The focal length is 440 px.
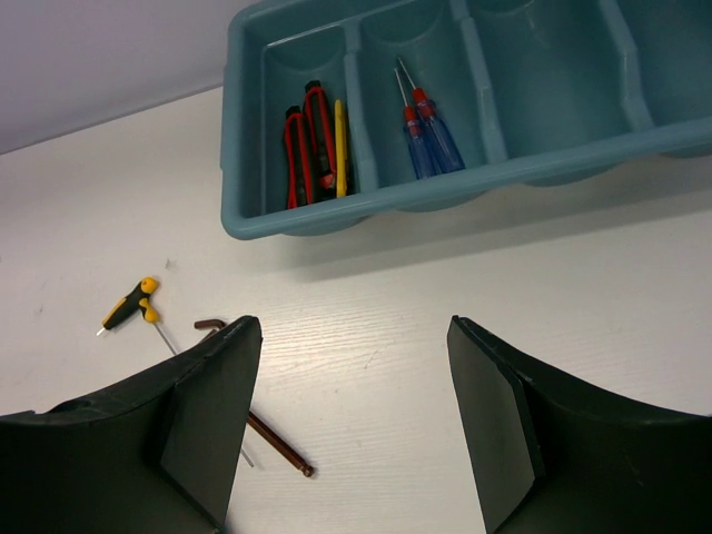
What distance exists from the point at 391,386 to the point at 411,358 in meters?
0.031

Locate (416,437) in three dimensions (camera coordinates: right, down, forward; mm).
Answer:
(56, 149, 378)

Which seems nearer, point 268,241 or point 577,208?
point 577,208

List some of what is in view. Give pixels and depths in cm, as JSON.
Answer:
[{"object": "teal tray", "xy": [335, 217], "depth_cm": 37.6}]

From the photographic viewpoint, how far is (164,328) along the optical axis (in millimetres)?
493

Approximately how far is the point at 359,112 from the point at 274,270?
18.7 cm

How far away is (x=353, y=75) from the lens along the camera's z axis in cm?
44.6

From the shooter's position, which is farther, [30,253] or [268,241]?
[30,253]

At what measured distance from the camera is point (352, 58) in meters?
0.454

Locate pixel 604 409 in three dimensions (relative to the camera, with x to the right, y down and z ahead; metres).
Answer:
(0.040, 0.023, 0.068)

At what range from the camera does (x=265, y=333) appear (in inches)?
17.92

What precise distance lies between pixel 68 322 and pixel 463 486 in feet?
1.606

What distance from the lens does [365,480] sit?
378mm

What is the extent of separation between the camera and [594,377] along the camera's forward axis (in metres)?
0.355

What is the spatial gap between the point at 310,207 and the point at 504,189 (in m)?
0.196

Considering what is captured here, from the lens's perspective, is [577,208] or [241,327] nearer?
[241,327]

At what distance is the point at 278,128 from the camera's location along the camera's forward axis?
51.0 centimetres

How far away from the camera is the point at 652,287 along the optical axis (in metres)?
0.366
